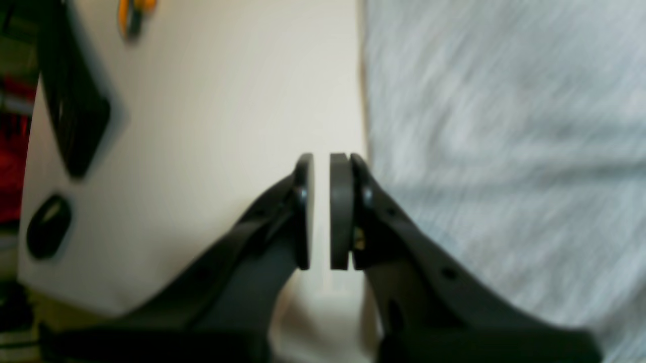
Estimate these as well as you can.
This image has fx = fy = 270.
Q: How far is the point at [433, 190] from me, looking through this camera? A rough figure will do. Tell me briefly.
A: 17 cm, roughly.
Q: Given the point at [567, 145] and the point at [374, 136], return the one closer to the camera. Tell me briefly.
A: The point at [567, 145] is closer to the camera.
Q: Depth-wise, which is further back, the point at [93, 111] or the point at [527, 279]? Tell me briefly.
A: I'd go with the point at [93, 111].
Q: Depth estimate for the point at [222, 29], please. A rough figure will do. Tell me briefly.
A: The camera is 30 cm from the point at [222, 29].
